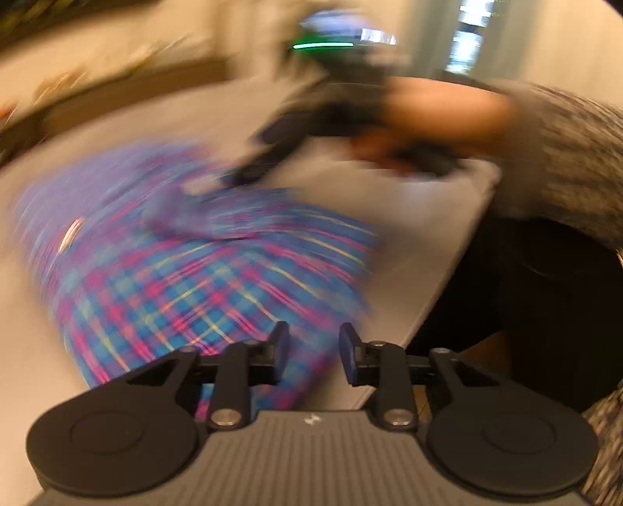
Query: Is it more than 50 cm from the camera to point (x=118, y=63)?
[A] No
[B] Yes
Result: B
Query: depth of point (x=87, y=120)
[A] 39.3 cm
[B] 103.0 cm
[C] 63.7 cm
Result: B
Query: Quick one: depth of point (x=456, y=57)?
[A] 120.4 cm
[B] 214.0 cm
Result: A
